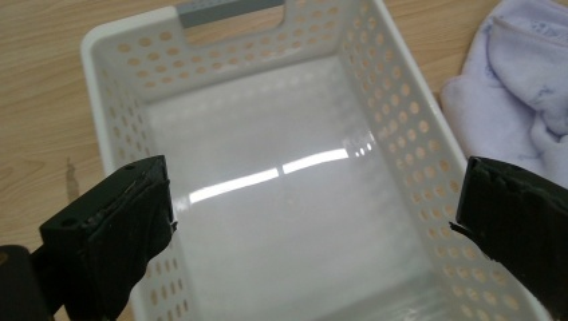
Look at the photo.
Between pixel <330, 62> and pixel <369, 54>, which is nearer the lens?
Pixel <369, 54>
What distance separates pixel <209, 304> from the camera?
8.9 in
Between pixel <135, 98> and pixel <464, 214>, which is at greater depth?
Pixel <135, 98>
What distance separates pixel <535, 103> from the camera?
9.7 in
